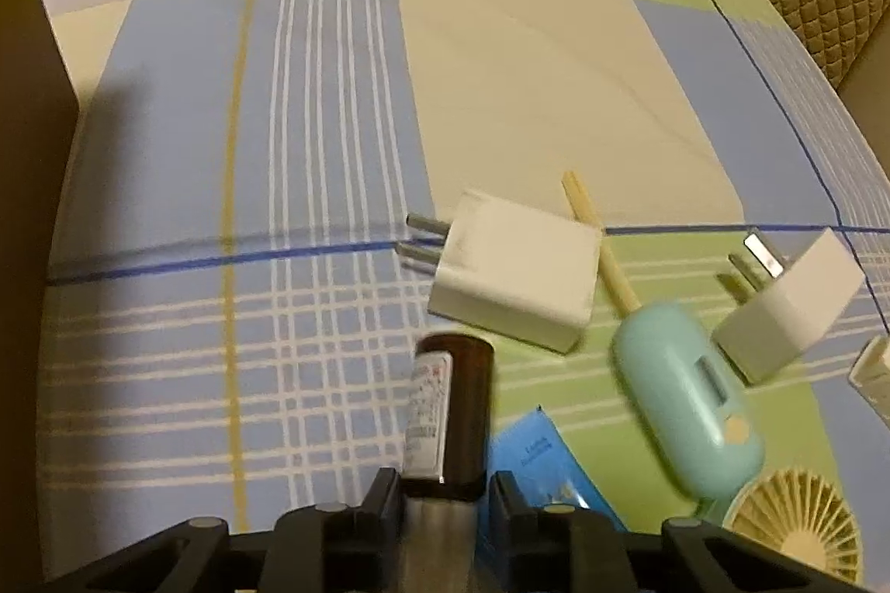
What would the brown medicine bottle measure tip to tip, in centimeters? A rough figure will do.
approximately 5 centimeters
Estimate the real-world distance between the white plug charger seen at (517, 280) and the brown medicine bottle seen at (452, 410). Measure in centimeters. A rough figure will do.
approximately 5 centimeters
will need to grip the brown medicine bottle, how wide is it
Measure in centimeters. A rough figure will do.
approximately 2 centimeters
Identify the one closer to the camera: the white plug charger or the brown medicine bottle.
the brown medicine bottle
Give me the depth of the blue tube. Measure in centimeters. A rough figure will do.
approximately 18 centimeters
